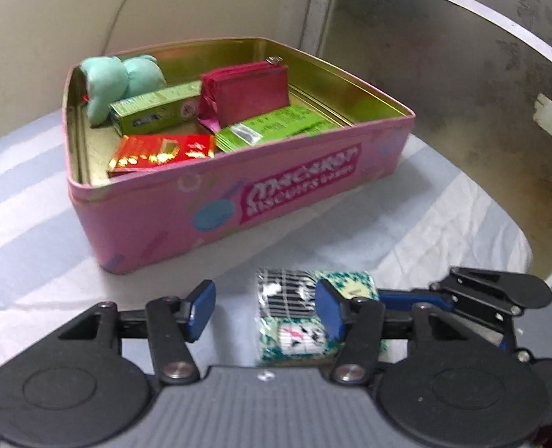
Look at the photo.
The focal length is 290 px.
I need to know which is nearer the camera, the spot at (341, 21) or the spot at (260, 137).
The spot at (260, 137)
How far off is the spot at (349, 68) from whoever took this picture?
~52.3 cm
Distance of the spot at (325, 54) from the lens?
~54.1 cm
How far from the camera would you say the spot at (445, 128) is?
~44.8 cm
Report the depth difference of the spot at (404, 268) with respect to the spot at (170, 217).
~5.7 cm
Using depth, how far is the spot at (445, 128) from the spot at (341, 21)?
~29.3 cm
Next, the distance between the spot at (170, 217) and the spot at (260, 137).
~12.9 cm
